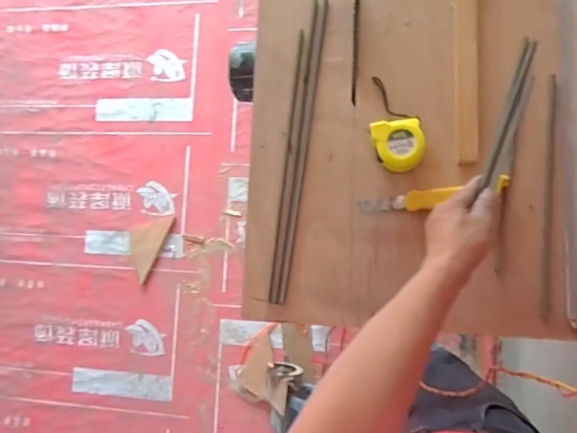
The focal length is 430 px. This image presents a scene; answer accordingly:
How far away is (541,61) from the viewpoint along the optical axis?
589 millimetres

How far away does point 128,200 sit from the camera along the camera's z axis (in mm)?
1623

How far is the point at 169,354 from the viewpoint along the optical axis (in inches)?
61.24

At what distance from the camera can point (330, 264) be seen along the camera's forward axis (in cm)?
62.4

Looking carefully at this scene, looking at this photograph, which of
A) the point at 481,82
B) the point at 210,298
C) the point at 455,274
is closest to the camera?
the point at 455,274

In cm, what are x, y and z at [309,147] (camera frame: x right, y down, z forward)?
(3.3, -10.3, 64.7)

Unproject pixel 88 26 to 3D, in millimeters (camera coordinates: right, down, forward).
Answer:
(-730, -698, 1651)

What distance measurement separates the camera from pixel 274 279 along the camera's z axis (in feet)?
2.089

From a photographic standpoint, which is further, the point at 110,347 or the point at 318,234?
the point at 110,347

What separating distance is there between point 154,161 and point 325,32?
1.088 metres

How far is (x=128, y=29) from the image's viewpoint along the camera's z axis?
5.349 ft

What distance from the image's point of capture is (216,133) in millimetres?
1538

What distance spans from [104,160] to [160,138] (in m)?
0.233

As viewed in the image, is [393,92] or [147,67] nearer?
[393,92]

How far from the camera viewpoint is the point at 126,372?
1558 millimetres

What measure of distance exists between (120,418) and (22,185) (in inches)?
36.48

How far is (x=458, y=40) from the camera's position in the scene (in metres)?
0.609

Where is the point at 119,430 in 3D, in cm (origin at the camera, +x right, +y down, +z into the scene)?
(-60.8, 77.6, 154.8)

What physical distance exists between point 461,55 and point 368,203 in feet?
0.814

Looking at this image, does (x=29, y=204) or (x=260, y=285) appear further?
(x=29, y=204)

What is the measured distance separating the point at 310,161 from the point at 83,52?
1.385 meters

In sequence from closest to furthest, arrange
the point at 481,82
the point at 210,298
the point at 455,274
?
1. the point at 455,274
2. the point at 481,82
3. the point at 210,298

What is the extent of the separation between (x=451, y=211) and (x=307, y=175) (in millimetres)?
242
